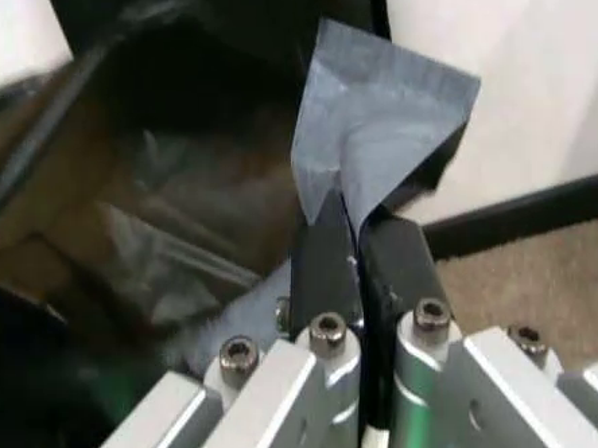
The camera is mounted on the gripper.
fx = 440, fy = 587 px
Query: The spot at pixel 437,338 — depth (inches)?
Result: 3.4 inches.
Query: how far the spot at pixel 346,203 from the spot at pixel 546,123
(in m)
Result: 0.510 meters.
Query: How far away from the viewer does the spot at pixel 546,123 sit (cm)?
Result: 53.5 centimeters.
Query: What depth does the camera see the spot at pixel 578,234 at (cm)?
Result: 56.2 centimeters.
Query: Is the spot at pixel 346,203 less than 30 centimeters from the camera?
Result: Yep.
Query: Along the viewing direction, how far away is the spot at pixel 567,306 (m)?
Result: 0.507 meters.
